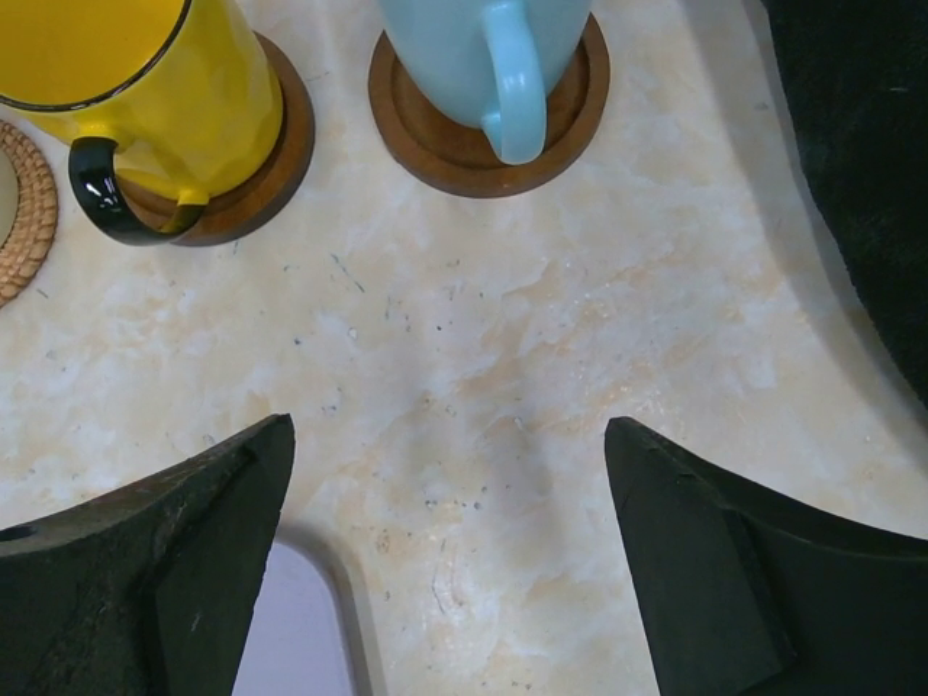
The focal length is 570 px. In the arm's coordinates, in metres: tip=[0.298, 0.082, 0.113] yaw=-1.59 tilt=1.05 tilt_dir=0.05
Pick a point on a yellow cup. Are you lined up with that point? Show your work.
Yellow cup: at (160, 90)
Spot straight below the gripper: (480, 439)
Offset right in the image ≈ -0.098 m
Offset up in the image ≈ 0.110 m
Image right, in the arm's axes = (cos(yaw), sin(yaw)) = (cos(-1.59), sin(-1.59)) = (-0.019, -1.000)
Image up, in the arm's axes = (-sin(yaw), cos(yaw)) = (1.000, -0.019)
Move = offset right × image right + offset up × image up = -0.098 × (-0.019, -1.000) + 0.110 × (1.000, -0.019) = (0.112, 0.096) m
New position = tip + move = (0.298, 0.082) + (0.112, 0.096) = (0.410, 0.178) m
Length of the move = √(0.112² + 0.096²) = 0.148 m
Lined up (within 0.02 m)? 0.148 ≥ 0.02, so no
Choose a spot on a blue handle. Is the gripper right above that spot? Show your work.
Blue handle: at (514, 123)
Spot straight below the gripper: (480, 439)
Offset right in the image ≈ 0.017 m
Offset up in the image ≈ 0.086 m
Image right, in the arm's axes = (cos(yaw), sin(yaw)) = (cos(-1.59), sin(-1.59)) = (-0.019, -1.000)
Image up, in the arm's axes = (-sin(yaw), cos(yaw)) = (1.000, -0.019)
Move = offset right × image right + offset up × image up = 0.017 × (-0.019, -1.000) + 0.086 × (1.000, -0.019) = (0.086, -0.019) m
New position = tip + move = (0.298, 0.082) + (0.086, -0.019) = (0.384, 0.063) m
Length of the move = √(0.086² + (-0.019)²) = 0.088 m
Lined up (within 0.02 m)? 0.088 ≥ 0.02, so no
